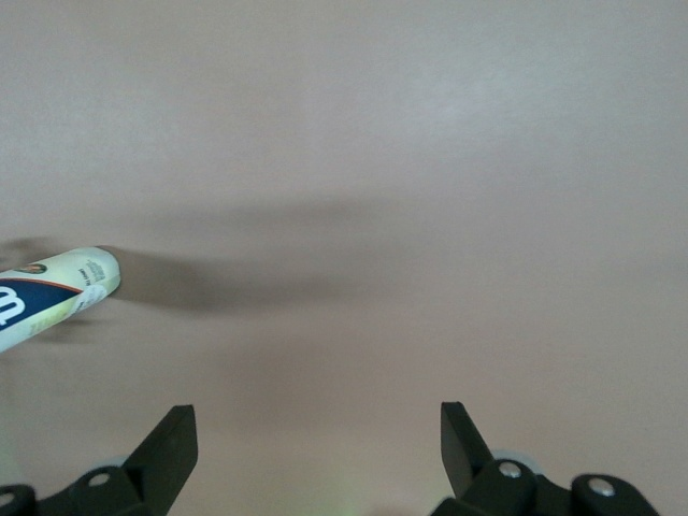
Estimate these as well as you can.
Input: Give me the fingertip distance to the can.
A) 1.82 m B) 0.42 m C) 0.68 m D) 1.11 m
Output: B)
